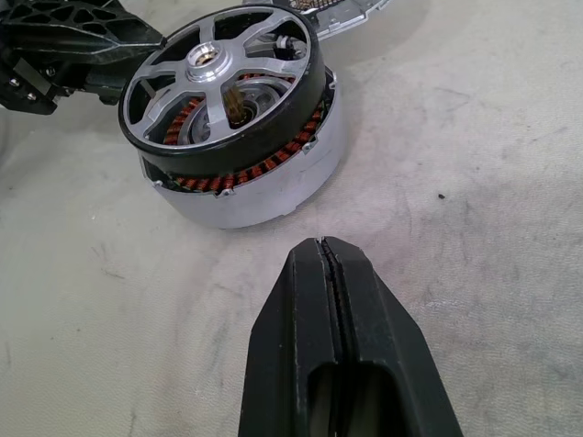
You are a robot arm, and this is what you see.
Report the depth value at the spot at pixel (420,130). Use centimetres. 15.5
Looking at this photo, what's the depth of the spot at pixel (370,184), in centimetres? 14.9
I want to know how far the spot at pixel (310,299) is from the camera. Use centimetres. 6.9
In this photo, does the spot at pixel (67,23) lie less than 8.8cm from the point the shot was taken from? Return a boolean. false
Estimate depth: the spot at pixel (178,138). Use centimetres. 14.5
Need depth of the spot at pixel (238,218) from the camera. Use centimetres. 14.5
Report the depth value at the spot at pixel (498,178). Use centimetres. 13.3
